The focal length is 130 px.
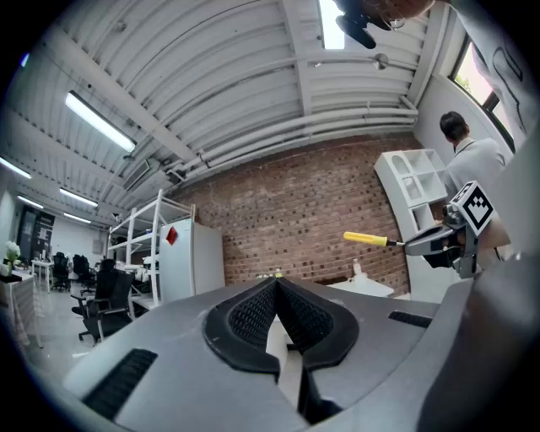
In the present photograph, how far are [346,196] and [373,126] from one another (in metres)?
1.220

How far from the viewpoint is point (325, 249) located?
4.203ft

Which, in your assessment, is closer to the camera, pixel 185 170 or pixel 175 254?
pixel 175 254

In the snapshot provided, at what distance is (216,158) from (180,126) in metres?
0.735

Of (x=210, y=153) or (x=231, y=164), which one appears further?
(x=231, y=164)

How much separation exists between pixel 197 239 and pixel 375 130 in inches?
109.76

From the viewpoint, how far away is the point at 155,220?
3.848 ft

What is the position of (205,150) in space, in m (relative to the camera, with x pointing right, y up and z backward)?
(-1.169, 1.102, -1.918)

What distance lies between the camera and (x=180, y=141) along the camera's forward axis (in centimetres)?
157.1

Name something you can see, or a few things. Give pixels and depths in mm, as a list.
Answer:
- screwdriver (365, 240): 240 mm

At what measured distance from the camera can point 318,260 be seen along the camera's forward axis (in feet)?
4.164

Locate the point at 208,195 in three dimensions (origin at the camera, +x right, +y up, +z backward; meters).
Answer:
(-1.038, 0.308, -1.918)

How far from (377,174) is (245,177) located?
1793 mm

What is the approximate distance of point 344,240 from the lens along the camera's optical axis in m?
1.249

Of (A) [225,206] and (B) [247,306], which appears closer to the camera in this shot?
(B) [247,306]

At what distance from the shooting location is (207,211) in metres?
1.829

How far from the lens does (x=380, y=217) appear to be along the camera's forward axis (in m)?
1.196

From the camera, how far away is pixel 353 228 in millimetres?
1258
